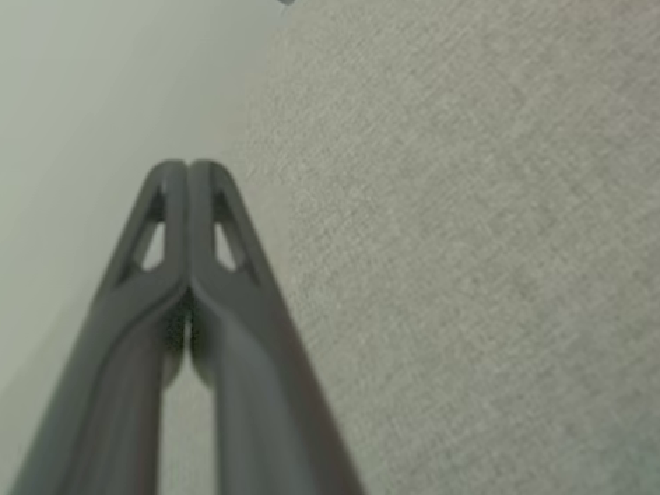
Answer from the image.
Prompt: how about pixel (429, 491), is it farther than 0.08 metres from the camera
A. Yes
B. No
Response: A

